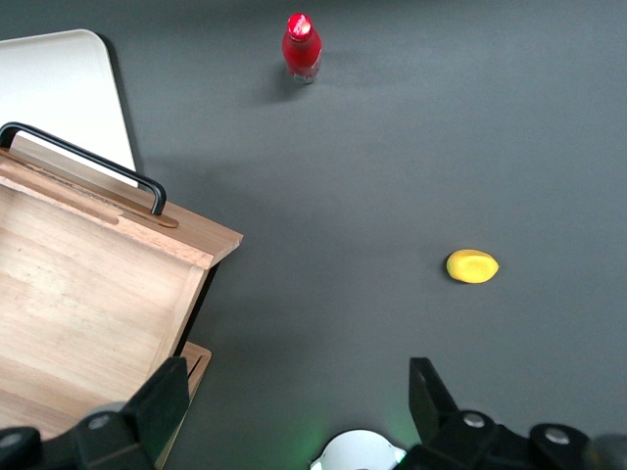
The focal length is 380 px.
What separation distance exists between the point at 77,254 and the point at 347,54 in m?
0.481

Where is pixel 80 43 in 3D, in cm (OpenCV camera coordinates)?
(-37.4, -30.2, 58.8)

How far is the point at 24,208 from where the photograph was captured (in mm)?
431

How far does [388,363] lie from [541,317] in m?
0.295

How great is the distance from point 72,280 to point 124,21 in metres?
0.414

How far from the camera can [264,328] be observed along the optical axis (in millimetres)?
686

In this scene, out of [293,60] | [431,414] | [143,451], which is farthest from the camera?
[293,60]

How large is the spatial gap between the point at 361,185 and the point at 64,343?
0.477 meters

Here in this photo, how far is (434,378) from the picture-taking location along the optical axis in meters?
0.122

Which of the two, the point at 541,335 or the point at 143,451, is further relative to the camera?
the point at 541,335

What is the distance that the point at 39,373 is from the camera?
462mm

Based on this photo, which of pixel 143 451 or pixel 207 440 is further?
pixel 207 440

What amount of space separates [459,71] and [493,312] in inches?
16.78

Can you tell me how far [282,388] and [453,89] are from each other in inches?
23.97

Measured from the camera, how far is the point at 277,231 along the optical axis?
0.653m

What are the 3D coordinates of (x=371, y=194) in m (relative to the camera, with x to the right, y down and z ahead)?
(0.091, -0.070, 0.644)

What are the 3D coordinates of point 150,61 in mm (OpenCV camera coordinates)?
(-268, -278, 597)

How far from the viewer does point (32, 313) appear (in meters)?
0.451

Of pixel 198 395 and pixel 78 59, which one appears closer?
pixel 78 59

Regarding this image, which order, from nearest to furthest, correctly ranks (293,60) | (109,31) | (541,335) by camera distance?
(293,60)
(109,31)
(541,335)

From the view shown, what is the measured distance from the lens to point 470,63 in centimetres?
60.7

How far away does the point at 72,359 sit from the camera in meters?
0.461

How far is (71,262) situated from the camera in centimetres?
44.3
